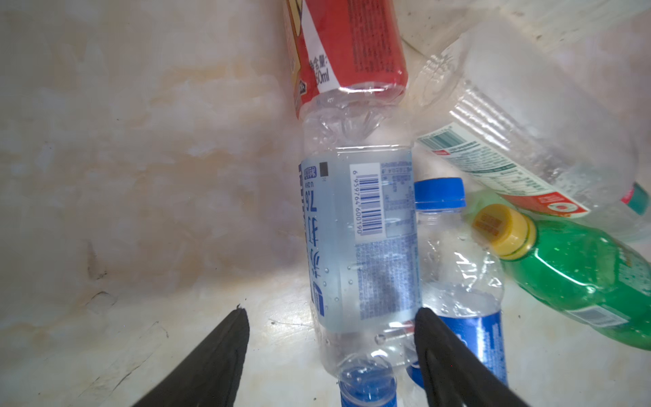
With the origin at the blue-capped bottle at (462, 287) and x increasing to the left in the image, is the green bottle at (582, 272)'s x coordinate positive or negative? Negative.
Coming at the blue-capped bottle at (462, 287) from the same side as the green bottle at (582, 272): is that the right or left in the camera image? Right.
